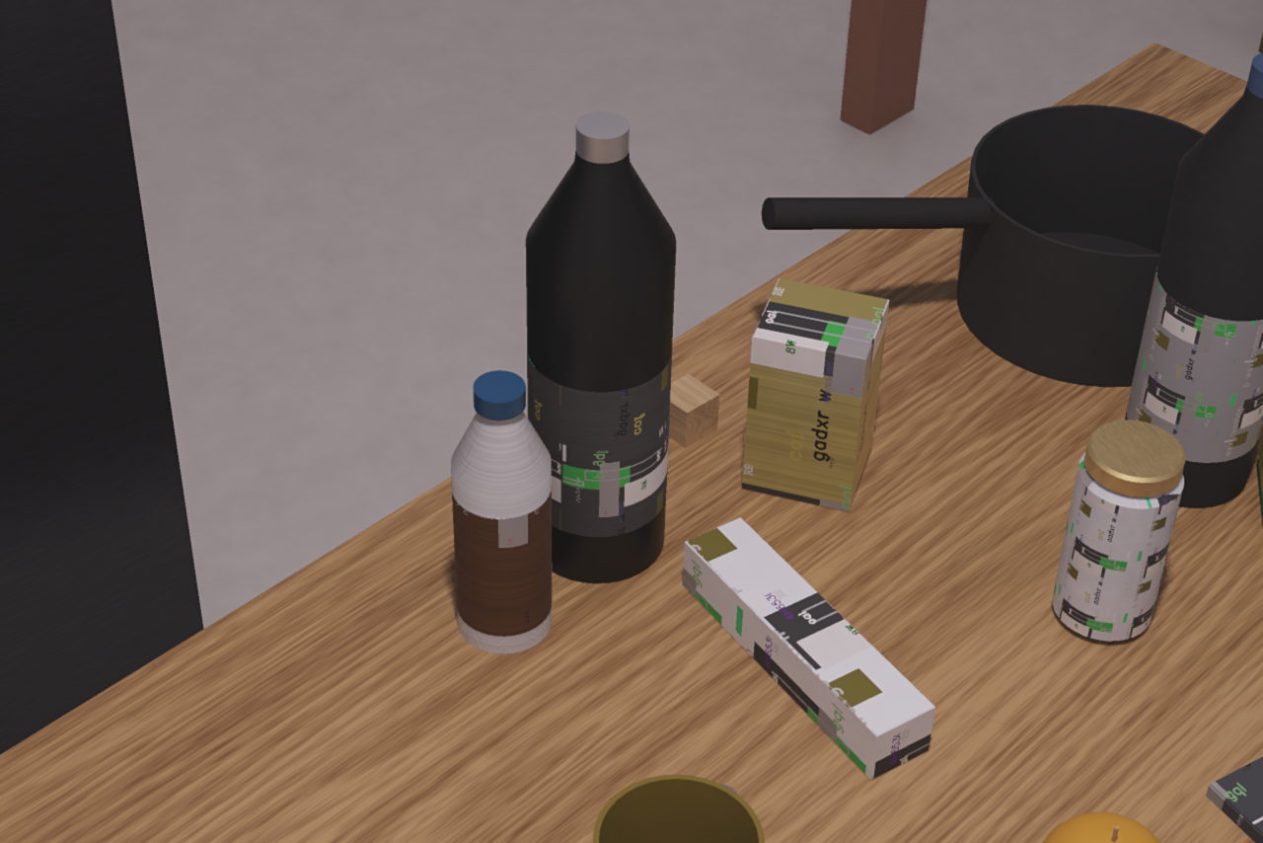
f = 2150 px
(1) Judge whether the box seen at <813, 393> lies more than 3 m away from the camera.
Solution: No.
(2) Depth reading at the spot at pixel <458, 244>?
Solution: Along the camera's viewing axis, the spot at pixel <458, 244> is 3.00 m out.
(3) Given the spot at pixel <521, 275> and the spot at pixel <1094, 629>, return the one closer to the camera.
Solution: Looking at the spot at pixel <521, 275> and the spot at pixel <1094, 629>, the camera sits closer to the spot at pixel <1094, 629>.
